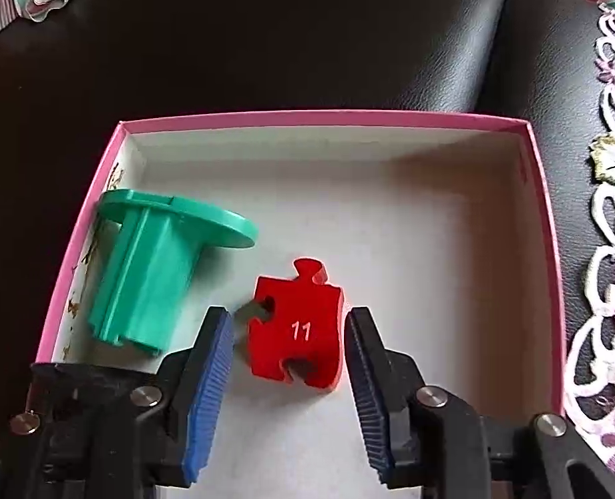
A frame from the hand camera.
What's the distance from my viewpoint to the pink-rimmed box at (330,123) in centimeters? -> Roughly 16.1 cm.
The green spool at (153,269) — depth in centimeters? -> Roughly 14.2 cm from the viewpoint.
Calculate the distance from the point at (11,237) to the pink-rimmed box at (330,123). Answer in centimeters. -> Around 20.8 cm, point to point.
